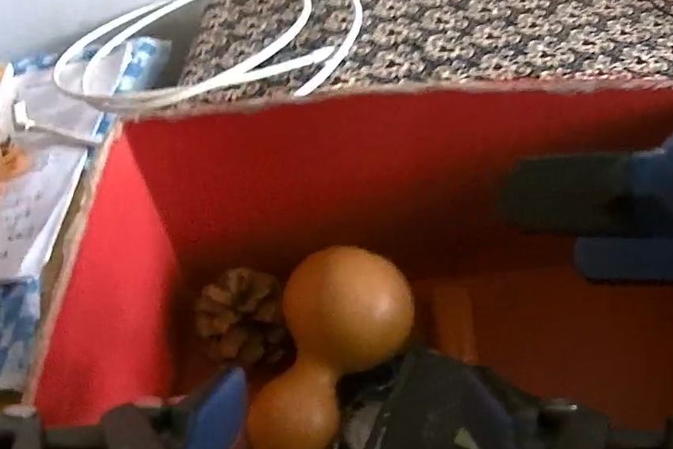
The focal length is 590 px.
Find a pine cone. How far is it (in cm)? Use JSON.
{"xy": [237, 312], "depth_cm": 27.0}
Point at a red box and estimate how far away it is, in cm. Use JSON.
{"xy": [396, 172], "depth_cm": 26.4}
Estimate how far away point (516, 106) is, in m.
0.24
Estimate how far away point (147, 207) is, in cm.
25.6
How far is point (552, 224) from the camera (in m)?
0.13
